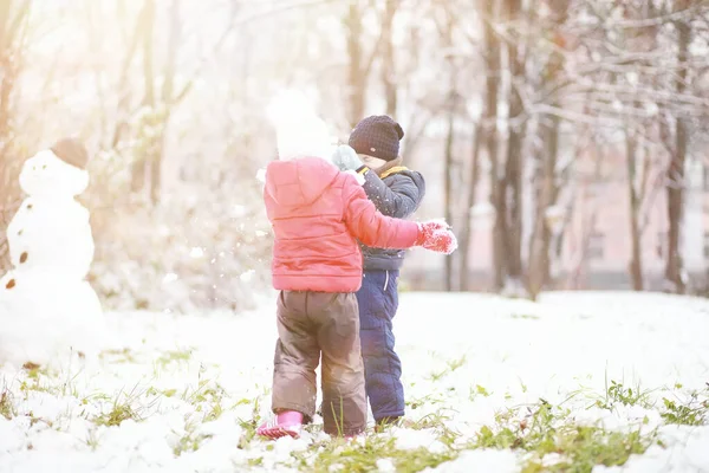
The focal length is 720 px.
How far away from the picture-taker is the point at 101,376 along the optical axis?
5.25 meters

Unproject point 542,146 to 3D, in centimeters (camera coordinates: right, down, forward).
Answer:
(485, -233, 1861)

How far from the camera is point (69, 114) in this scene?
10352 millimetres

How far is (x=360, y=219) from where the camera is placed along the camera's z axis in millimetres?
3646

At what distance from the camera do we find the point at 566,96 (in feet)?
39.5

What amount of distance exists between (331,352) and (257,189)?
6909 millimetres

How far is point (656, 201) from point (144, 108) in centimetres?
2646

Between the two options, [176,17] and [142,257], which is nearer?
[142,257]

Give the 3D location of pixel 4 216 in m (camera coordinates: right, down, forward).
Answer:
(-3.24, -0.18, 6.68)

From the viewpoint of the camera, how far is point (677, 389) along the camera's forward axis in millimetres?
4602

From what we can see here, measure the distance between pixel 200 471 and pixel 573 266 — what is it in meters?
26.6

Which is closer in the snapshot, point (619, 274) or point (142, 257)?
point (142, 257)

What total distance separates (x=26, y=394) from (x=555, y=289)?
60.5 ft

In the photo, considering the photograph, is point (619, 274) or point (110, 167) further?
point (619, 274)

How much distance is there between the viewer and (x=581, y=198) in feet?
85.0

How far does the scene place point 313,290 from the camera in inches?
144

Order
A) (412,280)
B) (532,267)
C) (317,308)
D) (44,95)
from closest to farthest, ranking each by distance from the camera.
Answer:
1. (317,308)
2. (44,95)
3. (532,267)
4. (412,280)

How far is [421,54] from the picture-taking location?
22203mm

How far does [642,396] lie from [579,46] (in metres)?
11.6

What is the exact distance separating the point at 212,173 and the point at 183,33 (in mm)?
3624

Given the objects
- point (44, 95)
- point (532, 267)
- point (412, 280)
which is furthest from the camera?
point (412, 280)

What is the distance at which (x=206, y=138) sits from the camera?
21203 mm

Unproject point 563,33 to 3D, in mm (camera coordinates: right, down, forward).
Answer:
(3697, -3592, 12820)
